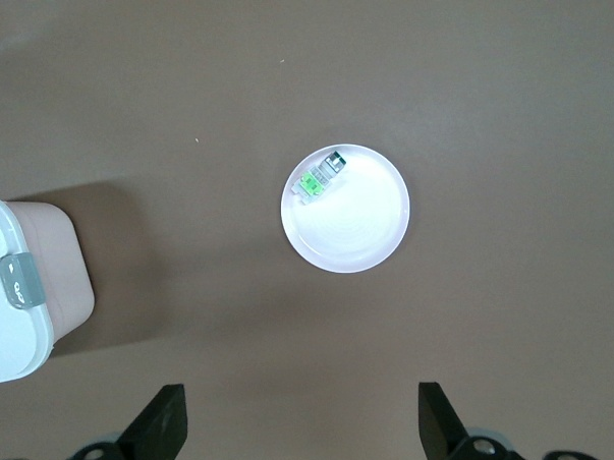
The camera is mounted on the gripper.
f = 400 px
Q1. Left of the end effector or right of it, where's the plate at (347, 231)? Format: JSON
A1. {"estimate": "right"}

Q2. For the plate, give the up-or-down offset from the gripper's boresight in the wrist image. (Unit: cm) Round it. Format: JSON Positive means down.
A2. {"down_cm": -3}

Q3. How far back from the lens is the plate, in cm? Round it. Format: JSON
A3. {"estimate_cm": 58}

